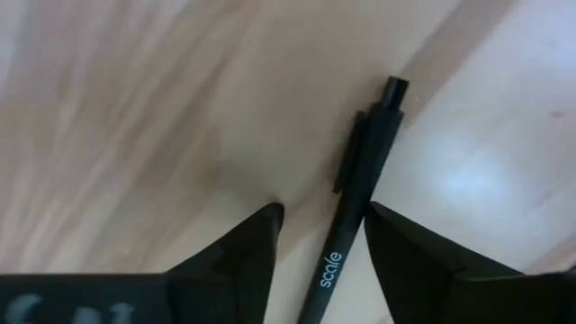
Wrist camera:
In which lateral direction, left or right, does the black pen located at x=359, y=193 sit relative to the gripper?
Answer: right
